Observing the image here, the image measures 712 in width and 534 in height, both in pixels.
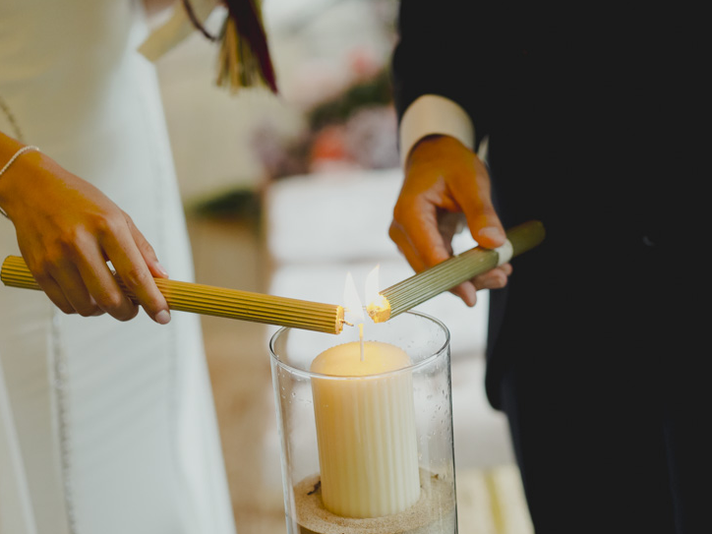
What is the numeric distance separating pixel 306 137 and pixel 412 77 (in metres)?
2.31

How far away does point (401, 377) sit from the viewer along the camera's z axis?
21.8 inches

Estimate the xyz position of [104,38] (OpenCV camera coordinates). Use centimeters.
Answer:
(-35, -32, 112)

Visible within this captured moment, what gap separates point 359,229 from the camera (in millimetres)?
3575

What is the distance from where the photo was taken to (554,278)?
102cm

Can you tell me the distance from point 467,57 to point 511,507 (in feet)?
4.81

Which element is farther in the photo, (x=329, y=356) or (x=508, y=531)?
(x=508, y=531)

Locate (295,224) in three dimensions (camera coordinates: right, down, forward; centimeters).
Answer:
(-28, -19, 360)

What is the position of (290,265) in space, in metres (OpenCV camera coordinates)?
(-0.28, -0.01, 3.33)

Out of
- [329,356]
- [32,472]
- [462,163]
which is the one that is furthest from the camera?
[32,472]

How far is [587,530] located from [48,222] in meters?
0.82

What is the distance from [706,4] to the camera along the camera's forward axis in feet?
2.61

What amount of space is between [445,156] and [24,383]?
2.23 ft

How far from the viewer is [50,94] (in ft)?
3.61

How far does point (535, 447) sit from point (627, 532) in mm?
168

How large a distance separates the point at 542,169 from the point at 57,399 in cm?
76

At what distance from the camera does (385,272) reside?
337 centimetres

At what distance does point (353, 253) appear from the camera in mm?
3364

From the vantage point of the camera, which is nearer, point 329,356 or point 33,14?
point 329,356

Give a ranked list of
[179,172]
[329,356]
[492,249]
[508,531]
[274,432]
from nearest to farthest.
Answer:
[329,356] < [492,249] < [508,531] < [274,432] < [179,172]

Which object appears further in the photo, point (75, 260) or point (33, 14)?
point (33, 14)

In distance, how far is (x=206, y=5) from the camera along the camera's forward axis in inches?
48.4

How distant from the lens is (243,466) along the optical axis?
2420 mm
